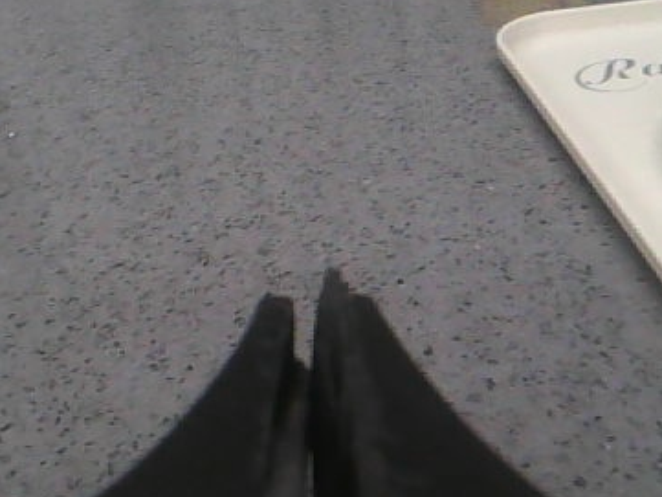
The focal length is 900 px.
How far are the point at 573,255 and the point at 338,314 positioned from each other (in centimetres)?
18.7

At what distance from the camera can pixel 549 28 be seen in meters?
0.427

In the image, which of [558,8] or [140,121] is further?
[558,8]

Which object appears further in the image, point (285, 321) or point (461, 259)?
point (461, 259)

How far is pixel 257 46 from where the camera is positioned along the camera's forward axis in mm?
464

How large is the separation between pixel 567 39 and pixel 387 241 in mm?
186

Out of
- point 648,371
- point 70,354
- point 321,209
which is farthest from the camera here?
point 321,209

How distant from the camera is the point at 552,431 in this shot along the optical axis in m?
0.225

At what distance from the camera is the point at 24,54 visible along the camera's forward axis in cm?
48.2

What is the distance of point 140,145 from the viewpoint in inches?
14.75

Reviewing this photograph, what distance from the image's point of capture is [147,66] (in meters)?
0.452

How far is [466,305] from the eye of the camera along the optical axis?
269 mm

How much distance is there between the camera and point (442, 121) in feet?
1.218

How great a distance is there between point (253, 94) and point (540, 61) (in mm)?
133

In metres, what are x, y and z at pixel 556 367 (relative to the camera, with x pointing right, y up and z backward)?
(0.060, -0.031, -0.244)

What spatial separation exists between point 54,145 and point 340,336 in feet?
0.998

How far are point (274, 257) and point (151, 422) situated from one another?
7.6 centimetres

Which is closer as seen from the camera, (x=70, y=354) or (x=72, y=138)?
(x=70, y=354)

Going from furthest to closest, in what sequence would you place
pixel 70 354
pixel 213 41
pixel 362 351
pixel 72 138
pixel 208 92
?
pixel 213 41 > pixel 208 92 > pixel 72 138 > pixel 70 354 > pixel 362 351

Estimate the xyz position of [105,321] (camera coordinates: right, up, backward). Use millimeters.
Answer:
(-68, -22, -276)

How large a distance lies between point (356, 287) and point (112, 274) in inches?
3.20

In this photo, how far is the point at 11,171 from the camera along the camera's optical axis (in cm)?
36.5

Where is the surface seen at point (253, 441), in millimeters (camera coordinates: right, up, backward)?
(-7, -17, -83)
